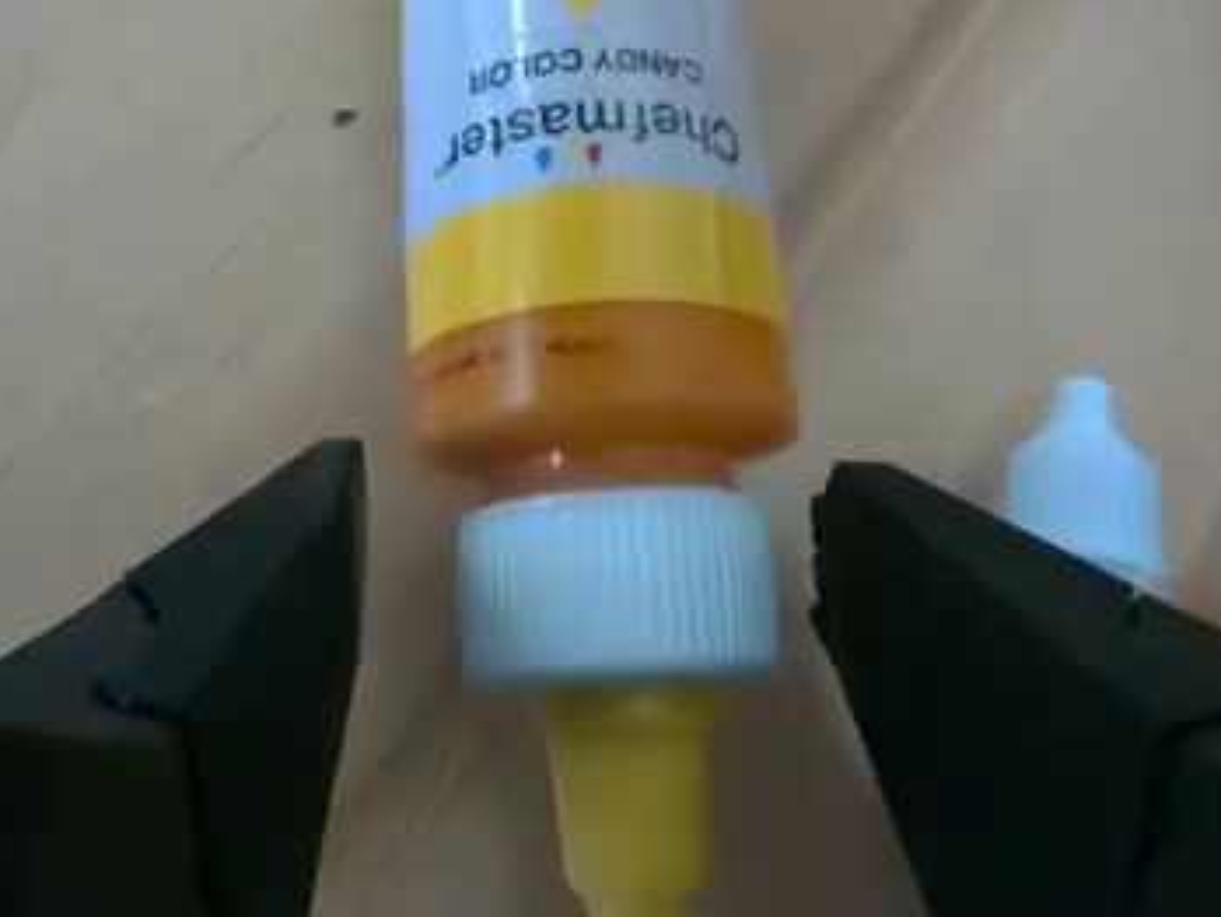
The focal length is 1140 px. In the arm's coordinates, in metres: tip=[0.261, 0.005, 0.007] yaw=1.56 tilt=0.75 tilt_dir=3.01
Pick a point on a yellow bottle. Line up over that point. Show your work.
Yellow bottle: at (586, 113)
Spot straight below the gripper: (604, 496)
Error right in the picture: about -0.005 m
Error up in the picture: about 0.028 m
Picture right, in the arm's axes = (cos(yaw), sin(yaw)) = (cos(1.56), sin(1.56)) = (0.011, 1.000)
Picture up, in the arm's axes = (-sin(yaw), cos(yaw)) = (-1.000, 0.011)
Move = error right * picture right + error up * picture up = -0.005 * (0.011, 1.000) + 0.028 * (-1.000, 0.011) = (-0.028, -0.005) m
Goal = tip + move = (0.261, 0.005) + (-0.028, -0.005) = (0.233, 0.000) m
Distance to move = sqrt((-0.028)^2 + (-0.005)^2) = 0.028 m
Lined up to begin with (within 0.02 m)? 0.028 >= 0.02, so no
